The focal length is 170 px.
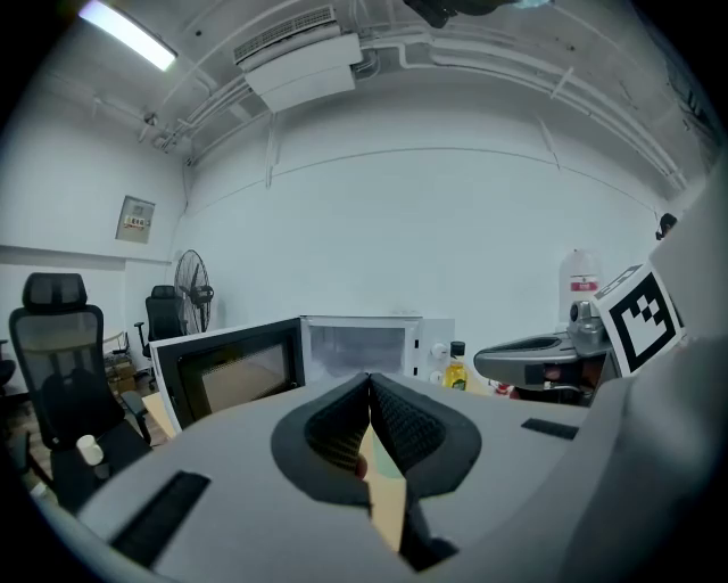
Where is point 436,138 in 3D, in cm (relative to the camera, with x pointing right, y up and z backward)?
(56.0, 119.3, -102.9)

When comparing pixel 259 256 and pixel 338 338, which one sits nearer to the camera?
pixel 338 338

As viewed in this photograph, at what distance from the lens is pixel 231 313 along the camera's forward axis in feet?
4.552

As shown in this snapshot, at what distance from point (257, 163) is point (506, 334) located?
263.2 cm

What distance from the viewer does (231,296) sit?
1388mm

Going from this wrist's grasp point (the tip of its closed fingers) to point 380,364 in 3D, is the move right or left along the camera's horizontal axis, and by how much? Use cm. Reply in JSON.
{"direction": "right", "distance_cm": 4.7}

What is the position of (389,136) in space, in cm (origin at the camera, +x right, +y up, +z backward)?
(19.9, 124.3, -110.2)

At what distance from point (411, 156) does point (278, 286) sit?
1.429 meters

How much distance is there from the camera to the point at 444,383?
35.3 centimetres

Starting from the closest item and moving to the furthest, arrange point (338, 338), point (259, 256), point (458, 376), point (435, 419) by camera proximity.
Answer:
point (435, 419)
point (458, 376)
point (338, 338)
point (259, 256)

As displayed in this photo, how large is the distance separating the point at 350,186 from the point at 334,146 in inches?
18.49

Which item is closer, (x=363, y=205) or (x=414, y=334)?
(x=414, y=334)

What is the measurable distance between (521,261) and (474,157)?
0.840 metres

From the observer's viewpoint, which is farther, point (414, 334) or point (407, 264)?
point (407, 264)

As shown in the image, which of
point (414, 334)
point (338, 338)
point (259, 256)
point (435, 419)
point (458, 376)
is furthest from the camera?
point (259, 256)

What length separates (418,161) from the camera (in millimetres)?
1061

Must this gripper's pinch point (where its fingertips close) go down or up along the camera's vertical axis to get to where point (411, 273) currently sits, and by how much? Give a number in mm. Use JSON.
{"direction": "up", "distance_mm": 159}

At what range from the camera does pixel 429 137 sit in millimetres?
1039

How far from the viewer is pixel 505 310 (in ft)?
3.106

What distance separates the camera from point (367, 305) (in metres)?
1.132

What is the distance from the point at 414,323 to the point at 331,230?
98.7 centimetres

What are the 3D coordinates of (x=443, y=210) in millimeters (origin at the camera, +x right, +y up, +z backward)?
(523, 537, -1031)

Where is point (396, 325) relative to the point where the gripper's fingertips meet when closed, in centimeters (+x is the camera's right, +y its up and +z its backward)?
(7.3, -3.6, -32.4)

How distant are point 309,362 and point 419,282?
0.823 meters

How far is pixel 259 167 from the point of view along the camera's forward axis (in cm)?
134.6

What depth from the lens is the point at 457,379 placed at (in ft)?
1.068

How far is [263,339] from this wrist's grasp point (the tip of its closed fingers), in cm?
32.9
